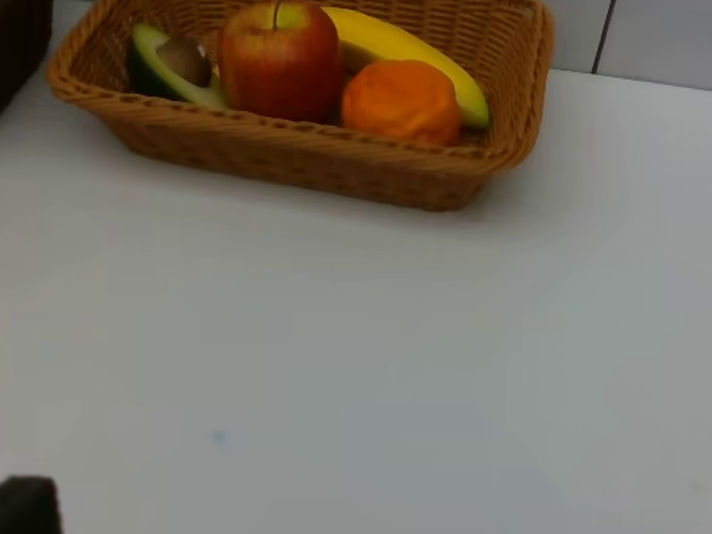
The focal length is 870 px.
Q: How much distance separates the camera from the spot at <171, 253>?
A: 52.7 cm.
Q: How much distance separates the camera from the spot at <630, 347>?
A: 48.8 cm.
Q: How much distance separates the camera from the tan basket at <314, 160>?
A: 53.1 cm.
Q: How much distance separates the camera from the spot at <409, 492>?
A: 41.8 cm.
